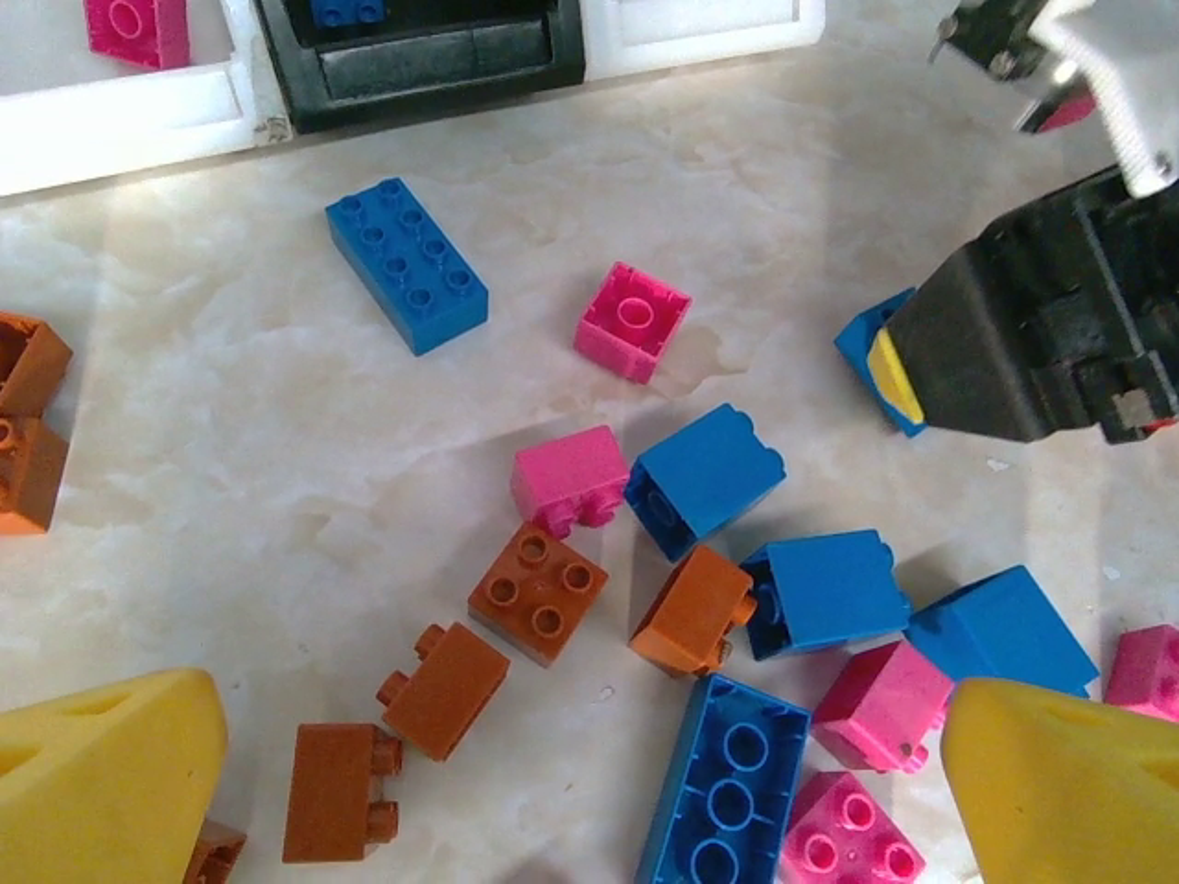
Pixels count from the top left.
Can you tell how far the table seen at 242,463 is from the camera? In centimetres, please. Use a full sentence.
The table seen at 242,463 is at a depth of 24.3 cm.
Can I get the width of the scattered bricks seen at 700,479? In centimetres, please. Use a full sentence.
The physical width of the scattered bricks seen at 700,479 comes out to 3.2 cm.
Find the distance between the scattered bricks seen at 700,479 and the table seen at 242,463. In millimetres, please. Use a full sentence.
From the scattered bricks seen at 700,479 to the table seen at 242,463 it is 153 mm.
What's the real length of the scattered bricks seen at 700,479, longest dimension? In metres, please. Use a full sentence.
Based on the photo, the length of the scattered bricks seen at 700,479 is estimated at 0.049 m.
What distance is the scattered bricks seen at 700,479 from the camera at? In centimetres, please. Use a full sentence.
The scattered bricks seen at 700,479 lies at roughly 22.8 cm from the camera.
